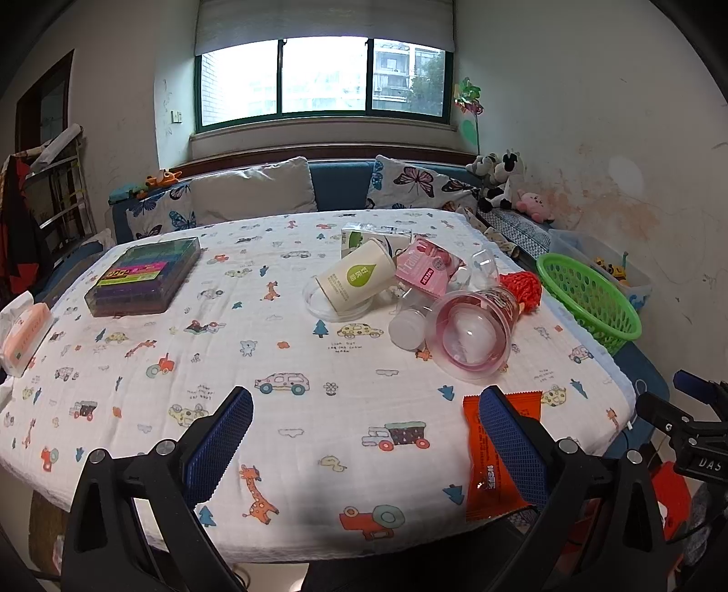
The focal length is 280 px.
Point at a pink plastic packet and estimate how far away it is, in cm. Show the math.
Location: (426, 266)
Edge pixels: (403, 253), (448, 280)
Apparent span = sqrt((448 - 403)**2 + (280 - 253)**2) = 52 px
Actual span ~ 5.7 cm
Distance from the camera = focal length * actual span / apparent span = 280 * 5.7 / 52 = 30.7 cm
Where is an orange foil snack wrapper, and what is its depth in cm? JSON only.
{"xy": [494, 494], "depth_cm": 15.8}
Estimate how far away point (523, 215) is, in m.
1.193
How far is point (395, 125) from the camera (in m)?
1.759
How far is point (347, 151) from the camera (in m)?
1.489
